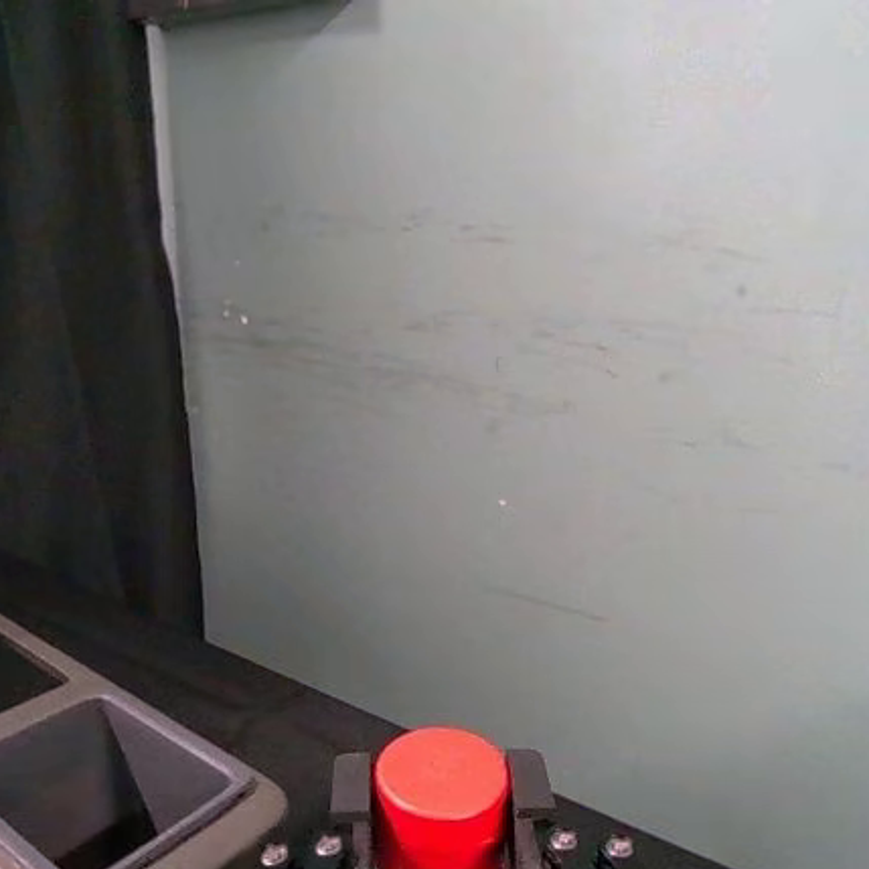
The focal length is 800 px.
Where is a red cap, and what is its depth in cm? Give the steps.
Pixel: (440, 778)
Edge pixels: (375, 814), (505, 814)
Size in the image = 505 - 375 = 130 px
Actual size ~ 2.3 cm
Depth = focal length * actual size / size in the image = 800 * 2.3 / 130 = 14.2 cm
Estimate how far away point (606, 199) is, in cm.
62.8
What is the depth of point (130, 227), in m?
0.86
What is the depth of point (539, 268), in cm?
67.4
